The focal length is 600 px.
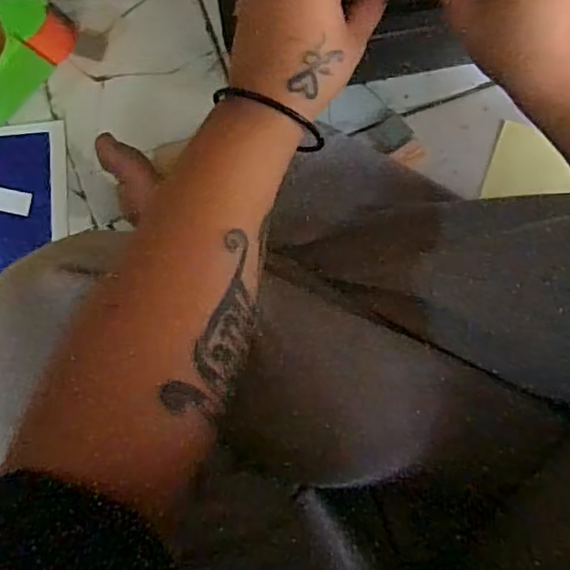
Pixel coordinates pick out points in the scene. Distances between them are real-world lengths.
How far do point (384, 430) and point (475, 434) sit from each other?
0.05m

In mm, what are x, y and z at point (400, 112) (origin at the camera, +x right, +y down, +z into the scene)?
(90, -139, 462)

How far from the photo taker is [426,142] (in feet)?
1.52

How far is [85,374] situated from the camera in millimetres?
269

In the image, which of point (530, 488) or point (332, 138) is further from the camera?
point (332, 138)

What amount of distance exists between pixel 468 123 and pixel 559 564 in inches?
11.42

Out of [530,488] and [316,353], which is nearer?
[530,488]

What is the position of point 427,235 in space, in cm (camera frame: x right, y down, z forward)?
(9.2, -3.7, 40.2)

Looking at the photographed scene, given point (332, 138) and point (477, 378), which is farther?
point (332, 138)

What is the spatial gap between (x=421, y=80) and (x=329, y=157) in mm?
109

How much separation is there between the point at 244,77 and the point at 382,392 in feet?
0.70

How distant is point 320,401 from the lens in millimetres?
399

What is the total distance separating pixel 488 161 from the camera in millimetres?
470

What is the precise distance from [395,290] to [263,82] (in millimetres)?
170

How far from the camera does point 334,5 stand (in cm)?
27.6

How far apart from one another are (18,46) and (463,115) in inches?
13.88

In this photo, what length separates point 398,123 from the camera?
1.514 feet

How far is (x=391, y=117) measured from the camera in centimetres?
46.2

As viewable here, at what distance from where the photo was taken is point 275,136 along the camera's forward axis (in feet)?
0.94

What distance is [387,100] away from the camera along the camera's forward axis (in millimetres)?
463

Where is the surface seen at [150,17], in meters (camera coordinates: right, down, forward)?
(-0.116, -0.231, 0.472)
